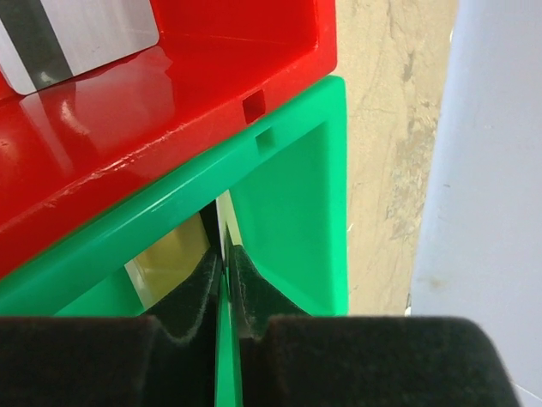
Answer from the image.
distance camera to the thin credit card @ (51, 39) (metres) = 0.113
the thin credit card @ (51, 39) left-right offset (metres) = left by 0.053
